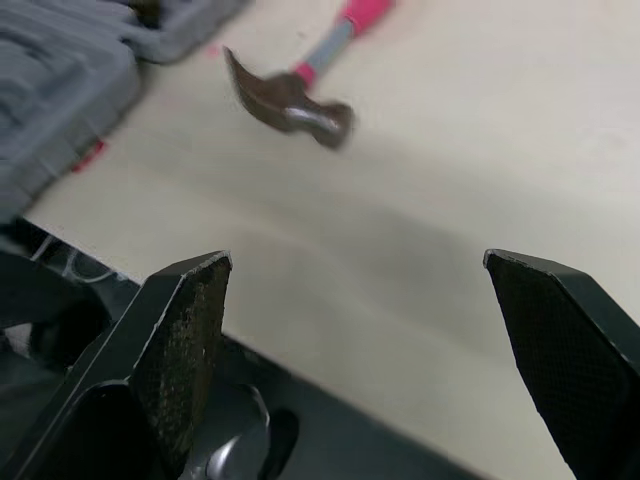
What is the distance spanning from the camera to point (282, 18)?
0.207 m

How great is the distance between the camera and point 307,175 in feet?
0.526

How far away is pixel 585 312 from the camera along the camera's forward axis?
64 millimetres

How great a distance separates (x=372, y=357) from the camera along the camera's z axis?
0.403 ft

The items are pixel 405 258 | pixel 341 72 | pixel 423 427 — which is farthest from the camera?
pixel 341 72

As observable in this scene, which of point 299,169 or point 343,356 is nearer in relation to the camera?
point 343,356

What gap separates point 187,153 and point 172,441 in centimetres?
13.0

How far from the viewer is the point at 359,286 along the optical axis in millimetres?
136

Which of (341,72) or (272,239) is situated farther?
(341,72)

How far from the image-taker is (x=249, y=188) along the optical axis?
0.158 m

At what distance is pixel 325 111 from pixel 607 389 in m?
0.145

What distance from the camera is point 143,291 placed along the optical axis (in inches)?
2.71

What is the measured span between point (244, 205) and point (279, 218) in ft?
0.051

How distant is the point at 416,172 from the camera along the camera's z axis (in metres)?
0.160

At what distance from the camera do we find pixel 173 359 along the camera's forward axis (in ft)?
0.215

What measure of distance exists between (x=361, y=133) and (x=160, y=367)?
0.438 feet

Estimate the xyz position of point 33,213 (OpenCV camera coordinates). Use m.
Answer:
(-0.115, -0.010, 0.157)

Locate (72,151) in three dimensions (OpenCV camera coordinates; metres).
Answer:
(-0.109, -0.039, 0.172)

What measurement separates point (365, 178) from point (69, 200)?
121mm

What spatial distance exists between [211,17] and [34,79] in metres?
0.089

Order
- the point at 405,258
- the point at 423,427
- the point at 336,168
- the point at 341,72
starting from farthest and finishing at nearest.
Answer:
the point at 341,72
the point at 336,168
the point at 405,258
the point at 423,427

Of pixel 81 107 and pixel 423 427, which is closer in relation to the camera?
pixel 423 427

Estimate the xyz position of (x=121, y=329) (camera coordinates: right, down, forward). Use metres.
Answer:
(-0.031, 0.014, 0.061)
